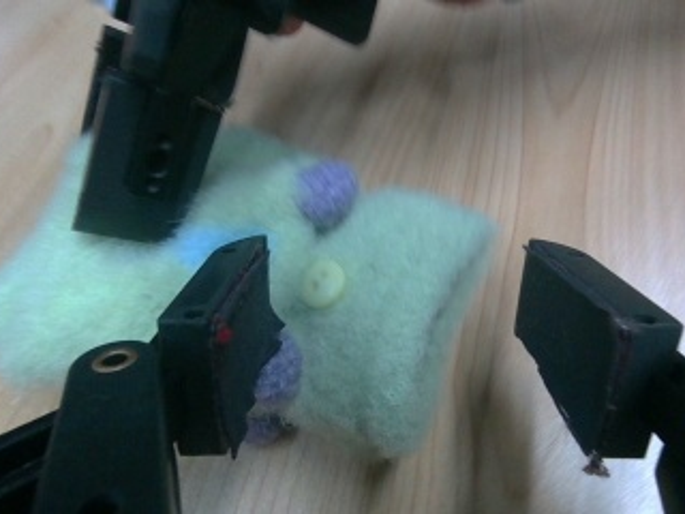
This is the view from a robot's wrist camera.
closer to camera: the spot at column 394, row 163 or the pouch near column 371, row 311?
pouch near column 371, row 311
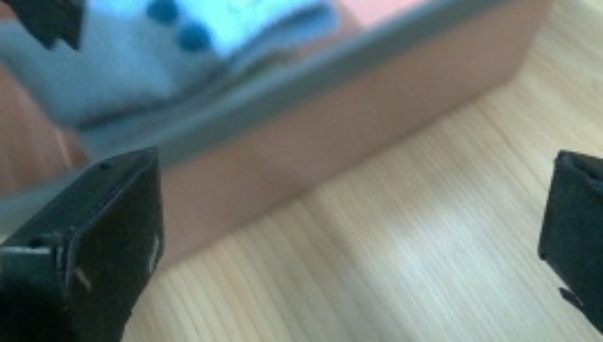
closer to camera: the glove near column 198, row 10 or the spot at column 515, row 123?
glove near column 198, row 10
